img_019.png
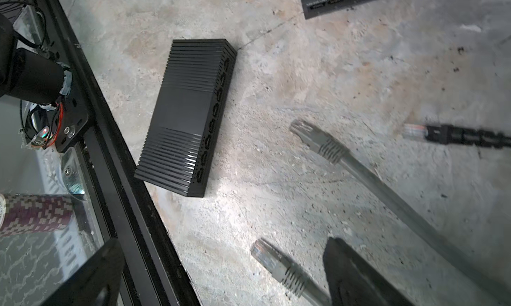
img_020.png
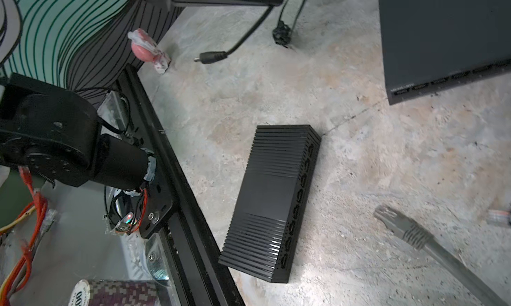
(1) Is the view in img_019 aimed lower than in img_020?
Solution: yes
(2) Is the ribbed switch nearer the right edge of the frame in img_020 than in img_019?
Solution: yes
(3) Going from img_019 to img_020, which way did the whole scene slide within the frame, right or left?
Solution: right
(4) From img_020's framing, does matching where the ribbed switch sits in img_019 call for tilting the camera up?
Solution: no
